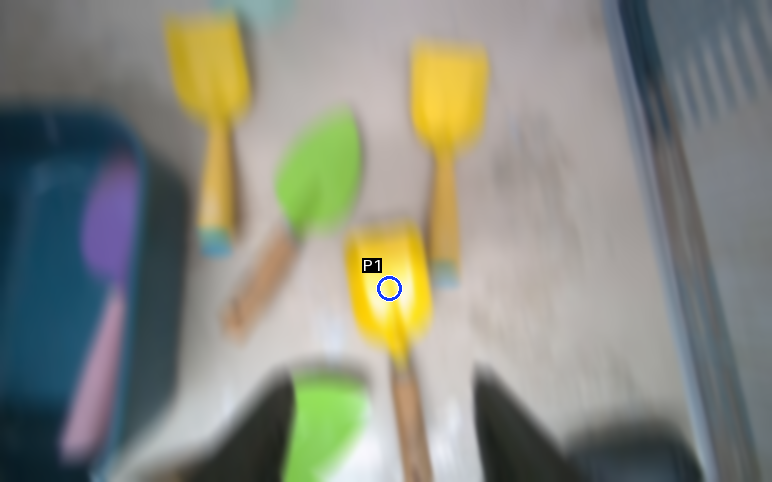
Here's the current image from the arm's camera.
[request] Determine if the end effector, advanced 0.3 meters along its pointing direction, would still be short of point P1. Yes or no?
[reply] No
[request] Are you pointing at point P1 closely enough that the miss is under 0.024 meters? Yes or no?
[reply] No
